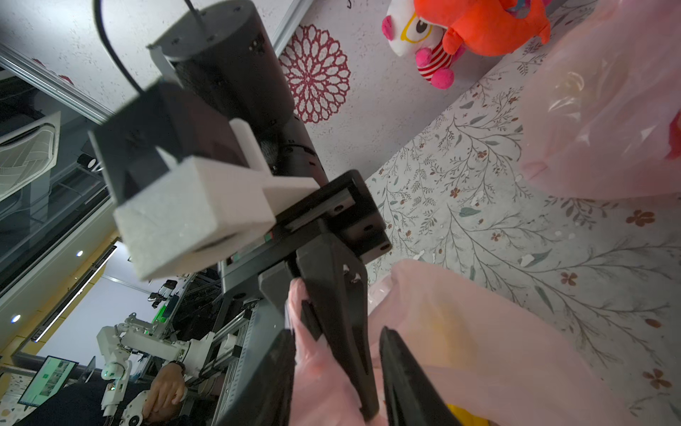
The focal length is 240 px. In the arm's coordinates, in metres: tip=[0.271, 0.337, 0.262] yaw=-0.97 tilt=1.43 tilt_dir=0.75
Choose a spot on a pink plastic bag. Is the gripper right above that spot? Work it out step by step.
Pink plastic bag: pixel (601, 95)
Going straight down, the gripper lands at: (339, 344)
Offset right in the image ≈ 0.188 m
Offset up in the image ≈ 0.178 m
Image right, in the arm's axes = (cos(yaw), sin(yaw)) = (cos(-0.97), sin(-0.97)) = (0.565, -0.825)
Image up, in the arm's axes = (-sin(yaw), cos(yaw)) = (0.825, 0.565)
Move = offset right × image right + offset up × image up = 0.188 × (0.565, -0.825) + 0.178 × (0.825, 0.565) = (0.253, -0.055) m
New position = tip + move = (0.271, 0.337) + (0.253, -0.055) = (0.524, 0.282) m
Length of the move = √(0.253² + (-0.055)²) = 0.259 m
Lined up (within 0.02 m)? 0.259 ≥ 0.02, so no
